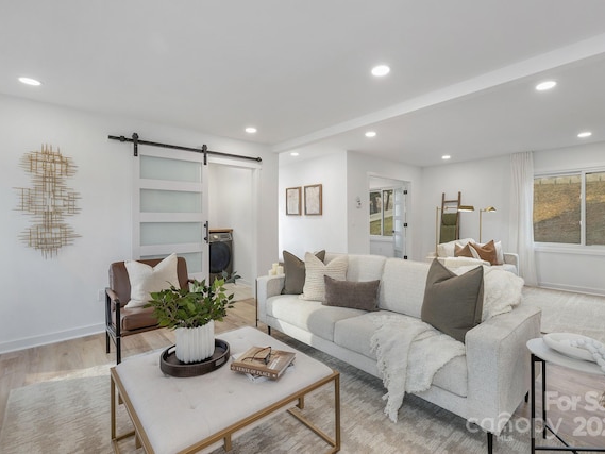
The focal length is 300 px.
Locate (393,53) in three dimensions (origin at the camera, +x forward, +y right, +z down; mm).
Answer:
(2223, 681, -1284)

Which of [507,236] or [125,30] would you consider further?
[507,236]

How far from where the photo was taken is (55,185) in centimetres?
324

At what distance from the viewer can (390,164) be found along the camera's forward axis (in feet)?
20.6

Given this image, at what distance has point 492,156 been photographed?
5.87 meters

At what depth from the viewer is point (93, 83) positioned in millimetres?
2753

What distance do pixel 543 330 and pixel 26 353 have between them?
5271mm

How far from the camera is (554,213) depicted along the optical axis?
5289 mm

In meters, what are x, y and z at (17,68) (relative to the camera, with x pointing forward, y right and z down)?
(2.51, -2.27, -1.26)

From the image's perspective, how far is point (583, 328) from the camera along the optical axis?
10.8ft

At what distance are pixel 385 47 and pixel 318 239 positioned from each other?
13.1 feet

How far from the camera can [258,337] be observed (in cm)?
204

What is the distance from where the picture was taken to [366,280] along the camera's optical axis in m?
2.78

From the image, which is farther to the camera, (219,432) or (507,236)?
(507,236)

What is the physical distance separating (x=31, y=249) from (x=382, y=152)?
5033mm

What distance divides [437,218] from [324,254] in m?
4.13

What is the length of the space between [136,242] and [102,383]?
167cm

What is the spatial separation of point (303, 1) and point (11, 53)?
2209mm

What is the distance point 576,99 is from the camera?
3.00 metres

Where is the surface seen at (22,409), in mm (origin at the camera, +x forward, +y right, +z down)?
(2068, -1833, 1202)

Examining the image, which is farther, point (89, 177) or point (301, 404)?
point (89, 177)

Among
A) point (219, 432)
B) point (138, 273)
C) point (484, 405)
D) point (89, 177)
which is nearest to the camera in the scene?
point (219, 432)

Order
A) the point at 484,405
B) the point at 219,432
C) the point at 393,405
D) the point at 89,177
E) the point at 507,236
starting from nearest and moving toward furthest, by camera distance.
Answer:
the point at 219,432
the point at 484,405
the point at 393,405
the point at 89,177
the point at 507,236
